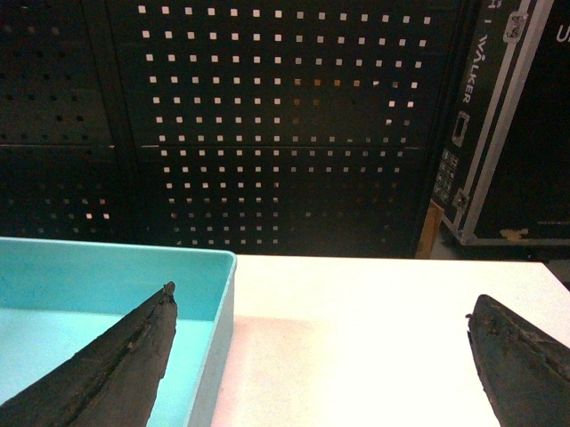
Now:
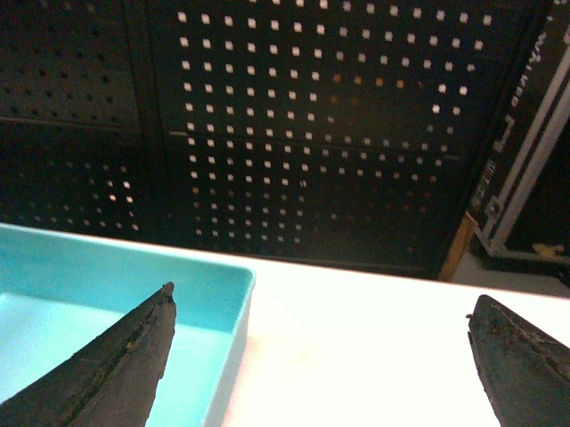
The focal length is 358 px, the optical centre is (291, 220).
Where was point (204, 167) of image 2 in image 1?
[178, 177]
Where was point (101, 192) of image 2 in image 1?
[77, 211]
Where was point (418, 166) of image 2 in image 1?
[381, 159]
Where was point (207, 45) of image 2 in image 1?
[172, 59]
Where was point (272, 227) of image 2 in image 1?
[250, 230]
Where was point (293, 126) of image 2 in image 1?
[261, 131]
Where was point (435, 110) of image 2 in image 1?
[391, 105]
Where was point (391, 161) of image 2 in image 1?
[357, 156]
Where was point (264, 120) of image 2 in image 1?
[232, 127]
